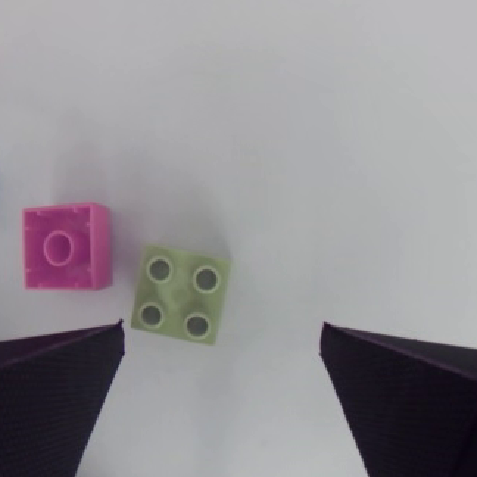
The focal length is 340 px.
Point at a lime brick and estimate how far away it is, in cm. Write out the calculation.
Position in the image: (183, 295)
Endpoints: (138, 286), (223, 303)
Size in pixels = √((223 - 138)² + (303 - 286)²) = 87 px
Actual size ≈ 3.0 cm
Depth = focal length × actual size / size in pixels = 340 × 3.0 / 87 = 11.7 cm
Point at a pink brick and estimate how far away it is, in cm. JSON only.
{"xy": [66, 248], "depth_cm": 11.5}
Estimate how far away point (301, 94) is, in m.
0.132
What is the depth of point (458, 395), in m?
0.043
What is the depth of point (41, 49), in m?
0.133
